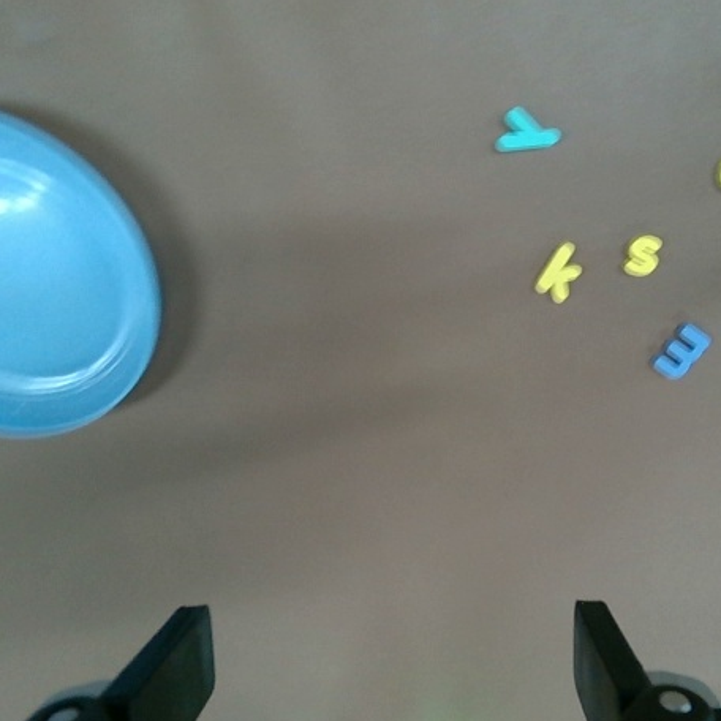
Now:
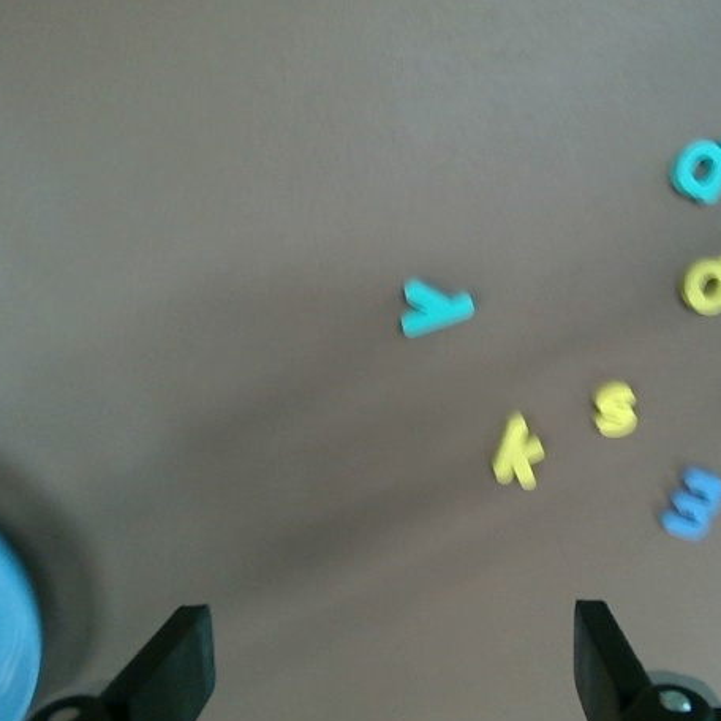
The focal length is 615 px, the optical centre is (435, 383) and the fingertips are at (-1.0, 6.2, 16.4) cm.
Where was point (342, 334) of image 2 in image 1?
[449, 138]
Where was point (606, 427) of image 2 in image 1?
[631, 267]
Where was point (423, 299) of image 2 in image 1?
[520, 124]
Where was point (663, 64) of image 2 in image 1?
out of view
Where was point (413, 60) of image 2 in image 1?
out of view
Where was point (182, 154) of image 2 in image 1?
out of view
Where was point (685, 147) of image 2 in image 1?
out of view
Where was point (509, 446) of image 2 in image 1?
[554, 264]
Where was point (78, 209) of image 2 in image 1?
out of view
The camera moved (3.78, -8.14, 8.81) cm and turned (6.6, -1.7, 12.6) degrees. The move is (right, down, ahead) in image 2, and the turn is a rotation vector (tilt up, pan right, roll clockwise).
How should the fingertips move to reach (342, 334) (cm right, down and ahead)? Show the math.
In image 1: (449, 138)
Lens distortion: small
Without the rotation = (449, 138) rotated by (-6.6, 1.7, -12.6) degrees = (422, 217)
Disparity in y = 217 - 334 = -117 px
Pixels from centre = 217 - 383 = -166 px
Depth = (focal length * move down - pixels from centre * move ahead) / disparity = (615 * (-8.14) - (-166) * 8.81) / (-117) = (-5006.1 - (-1462.46)) / (-117) = -3543.64 / (-117) = 30.3 cm
Right of the camera = (x - centre x) * depth / focal length = (342 - 435) * 30.3 / 615 = -4.6 cm
Down from the camera = (y - centre y) * depth / focal length = (334 - 383) * 30.3 / 615 = -2.4 cm
From the fingertips = (right, down, depth) - fingertips = (-4.6, -2.4, 30.3) - (-1.0, 6.2, 16.4) = (-3.6, -8.6, 13.9) cm
Between the fingers? no
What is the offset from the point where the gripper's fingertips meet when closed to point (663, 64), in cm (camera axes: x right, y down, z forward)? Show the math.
In image 1: out of view, so can't triangulate
Depth by eye: about 27.2 cm
Right of the camera: about 10.2 cm
Down from the camera: about -14.3 cm
From the fingertips = (right, down, depth) - fingertips = (10.2, -14.3, 27.2) - (-1.0, 6.2, 16.4) = (11.2, -20.5, 10.8) cm
Between the fingers? no
